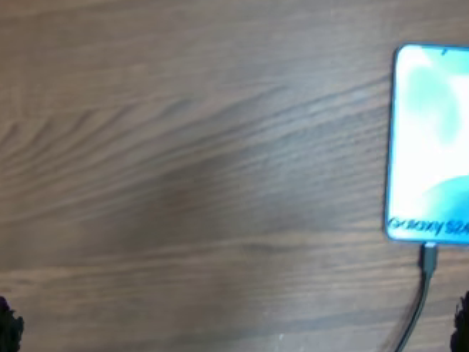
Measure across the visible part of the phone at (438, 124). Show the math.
True span ≈ 15.7 cm
Edge pixels: (431, 241), (443, 46)
Span in pixels = √((443 − 431)² + (241 − 46)²) = 195 px
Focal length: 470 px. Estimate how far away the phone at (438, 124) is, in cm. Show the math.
Distance = focal length × true span / span in pixels = 470 × 15.7 / 195 = 37.8 cm
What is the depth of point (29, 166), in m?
0.386
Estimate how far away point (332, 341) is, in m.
0.377
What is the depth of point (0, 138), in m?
0.387
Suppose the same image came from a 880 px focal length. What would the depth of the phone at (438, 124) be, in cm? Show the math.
Distance = focal length × true span / span in pixels = 880 × 15.7 / 195 = 70.9 cm
